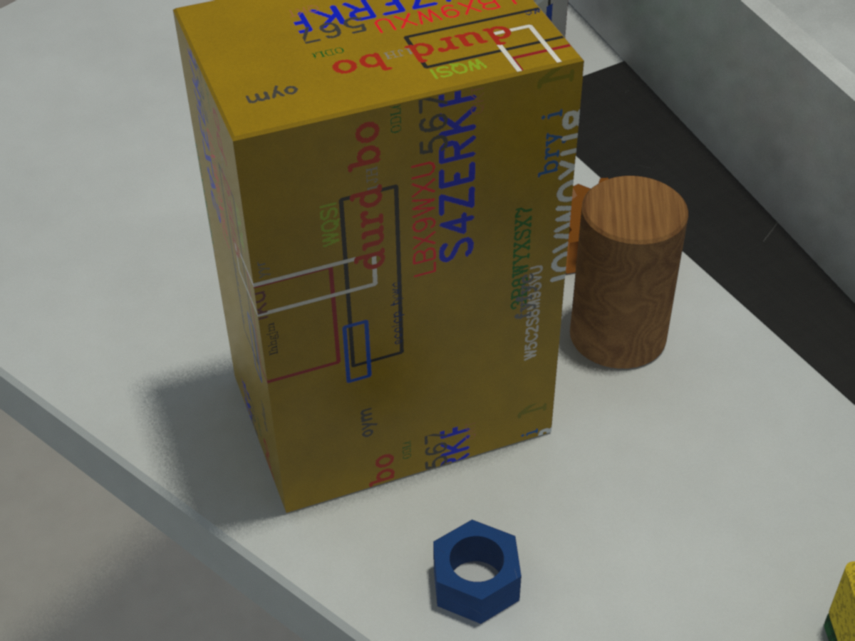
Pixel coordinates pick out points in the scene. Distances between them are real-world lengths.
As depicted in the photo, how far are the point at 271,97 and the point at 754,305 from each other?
236 mm

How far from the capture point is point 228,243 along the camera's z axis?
0.38m

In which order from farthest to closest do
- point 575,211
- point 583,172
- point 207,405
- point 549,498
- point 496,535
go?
point 583,172, point 575,211, point 207,405, point 549,498, point 496,535

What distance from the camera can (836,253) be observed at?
0.49 metres

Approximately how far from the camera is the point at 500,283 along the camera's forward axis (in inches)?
15.22

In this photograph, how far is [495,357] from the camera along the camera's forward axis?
1.340 feet

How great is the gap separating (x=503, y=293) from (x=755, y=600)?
12.3cm

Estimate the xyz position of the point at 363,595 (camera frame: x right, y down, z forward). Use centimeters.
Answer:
(-2.0, 8.6, 40.1)

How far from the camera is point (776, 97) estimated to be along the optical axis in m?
0.50

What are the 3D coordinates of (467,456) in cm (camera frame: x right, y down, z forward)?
(1.3, 4.6, 43.8)

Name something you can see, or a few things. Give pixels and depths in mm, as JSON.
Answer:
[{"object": "nut", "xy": [479, 549], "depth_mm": 405}]

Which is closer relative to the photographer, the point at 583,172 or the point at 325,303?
the point at 325,303

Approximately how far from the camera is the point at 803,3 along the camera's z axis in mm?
638

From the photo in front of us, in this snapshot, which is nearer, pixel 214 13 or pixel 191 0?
pixel 214 13

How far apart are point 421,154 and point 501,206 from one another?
35mm

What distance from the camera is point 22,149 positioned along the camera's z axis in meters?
0.57

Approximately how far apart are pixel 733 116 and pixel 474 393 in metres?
0.19

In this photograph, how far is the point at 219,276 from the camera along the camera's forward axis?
428mm
